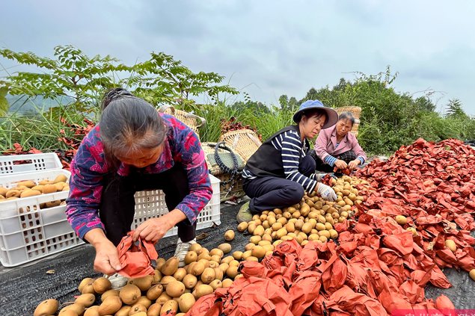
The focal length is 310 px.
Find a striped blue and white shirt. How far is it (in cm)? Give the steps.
Pixel: (290, 159)
Endpoints: (277, 135), (308, 192)
Span in the image = √((308 − 277)² + (192 − 135)²) = 65 px
True span ≈ 40.3 cm
Depth = focal length × true span / span in the image = 310 × 40.3 / 65 = 192.2 cm
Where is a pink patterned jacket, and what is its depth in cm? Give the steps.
Pixel: (99, 168)
Endpoints: (70, 190), (203, 159)
Span in the image = √((203 − 70)² + (190 − 159)²) = 137 px
True span ≈ 54.2 cm
Depth = focal length × true span / span in the image = 310 × 54.2 / 137 = 122.6 cm
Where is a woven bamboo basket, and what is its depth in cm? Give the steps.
Pixel: (222, 175)
Endpoints: (203, 142), (235, 197)
Span in the image = √((235 − 203)² + (197 − 142)²) = 64 px
True span ≈ 47.6 cm
Depth = focal length × true span / span in the image = 310 × 47.6 / 64 = 230.6 cm
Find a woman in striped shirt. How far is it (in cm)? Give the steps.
Pixel: (286, 163)
Endpoints: (246, 220), (324, 107)
Span in the image = √((324 − 246)² + (220 − 107)²) = 137 px
True span ≈ 85.8 cm
Depth = focal length × true span / span in the image = 310 × 85.8 / 137 = 194.1 cm
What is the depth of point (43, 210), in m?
1.410
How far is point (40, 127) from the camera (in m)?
2.423
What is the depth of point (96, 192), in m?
1.228
